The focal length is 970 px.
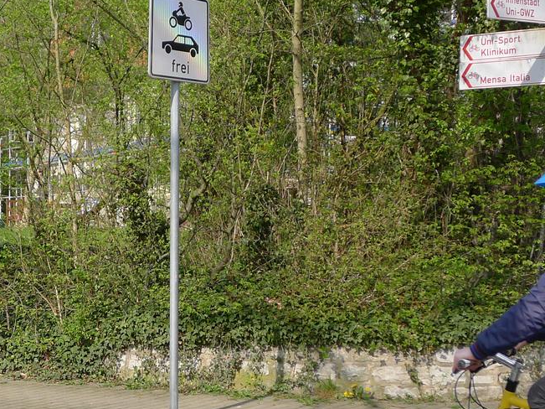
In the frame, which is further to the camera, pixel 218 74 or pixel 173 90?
pixel 218 74

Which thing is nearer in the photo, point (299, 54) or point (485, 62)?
point (485, 62)

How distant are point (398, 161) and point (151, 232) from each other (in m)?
2.72

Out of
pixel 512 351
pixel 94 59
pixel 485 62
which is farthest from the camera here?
pixel 94 59

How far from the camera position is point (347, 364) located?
30.5 feet

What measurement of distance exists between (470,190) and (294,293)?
7.25 feet

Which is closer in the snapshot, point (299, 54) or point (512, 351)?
point (512, 351)

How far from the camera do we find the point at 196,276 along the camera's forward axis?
10.0 meters

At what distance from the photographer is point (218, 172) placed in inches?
408

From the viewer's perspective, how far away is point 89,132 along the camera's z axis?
10826 mm

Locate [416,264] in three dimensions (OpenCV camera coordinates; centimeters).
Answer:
(137, 58, 941)

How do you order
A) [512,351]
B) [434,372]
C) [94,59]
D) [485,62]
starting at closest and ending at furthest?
[512,351], [485,62], [434,372], [94,59]

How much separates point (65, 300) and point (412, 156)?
405 centimetres

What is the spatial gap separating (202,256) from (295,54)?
2418mm

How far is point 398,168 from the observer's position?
10.0 metres

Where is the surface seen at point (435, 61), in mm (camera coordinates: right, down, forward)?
(1710, -1505, 10475)

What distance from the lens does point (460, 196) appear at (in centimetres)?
991

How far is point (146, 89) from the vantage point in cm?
1052

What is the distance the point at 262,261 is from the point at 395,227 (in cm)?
152

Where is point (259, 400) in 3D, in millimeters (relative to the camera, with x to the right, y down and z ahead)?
(-128, 1846, 9103)

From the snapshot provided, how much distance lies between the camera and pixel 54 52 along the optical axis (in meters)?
11.2

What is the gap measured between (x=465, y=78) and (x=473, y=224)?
2488mm

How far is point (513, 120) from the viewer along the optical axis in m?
10.5
